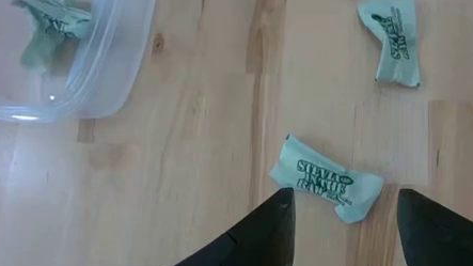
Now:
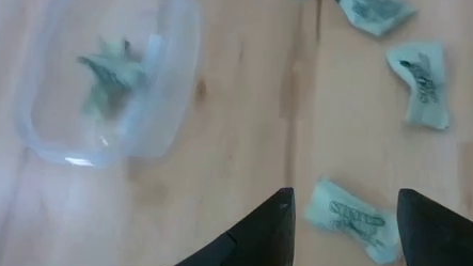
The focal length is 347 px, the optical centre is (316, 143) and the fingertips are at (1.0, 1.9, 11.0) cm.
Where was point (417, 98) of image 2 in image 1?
[388, 54]
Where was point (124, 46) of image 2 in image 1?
out of view
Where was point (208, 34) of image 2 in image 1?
out of view
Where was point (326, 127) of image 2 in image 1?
[294, 84]
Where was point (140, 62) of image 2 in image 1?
[88, 10]
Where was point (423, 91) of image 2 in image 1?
[395, 46]
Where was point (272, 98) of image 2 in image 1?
[238, 53]
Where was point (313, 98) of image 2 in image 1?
[281, 53]
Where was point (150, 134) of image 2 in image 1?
[101, 89]
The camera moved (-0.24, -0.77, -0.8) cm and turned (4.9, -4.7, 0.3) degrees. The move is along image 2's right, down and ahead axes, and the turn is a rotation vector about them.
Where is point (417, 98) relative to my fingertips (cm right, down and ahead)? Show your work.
Match in image 1: (388, 54)
Lens distortion: small
Corrected for the turn = (388, 54) rotated by (-4.9, 4.7, -0.3) degrees = (416, 83)
Shift in y = 83 - 98 = -15 px
Pixels from centre = 83 - 143 = -60 px
Depth = (focal length * move down - pixels from centre * move ahead) / shift = (347 * (-0.77) - (-60) * (-0.8)) / (-15) = (-267.19 - 48) / (-15) = -315.19 / (-15) = 21.0 cm
Right of the camera = (x - centre x) * depth / focal length = (417 - 316) * 21.0 / 347 = 6.1 cm
Down from the camera = (y - centre y) * depth / focal length = (98 - 143) * 21.0 / 347 = -2.7 cm
Offset = (right, down, depth) - fingertips = (6.1, -2.7, 21.0) - (1.0, 1.9, 11.0) = (5.1, -4.6, 10.0) cm
Between the fingers? no
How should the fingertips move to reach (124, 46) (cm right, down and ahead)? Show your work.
Match in image 1: out of view, so can't triangulate
Depth by eye: about 27.0 cm
Right of the camera: about -15.1 cm
Down from the camera: about -7.6 cm
Offset = (right, down, depth) - fingertips = (-15.1, -7.6, 27.0) - (1.0, 1.9, 11.0) = (-16.1, -9.5, 16.0) cm
Between the fingers? no
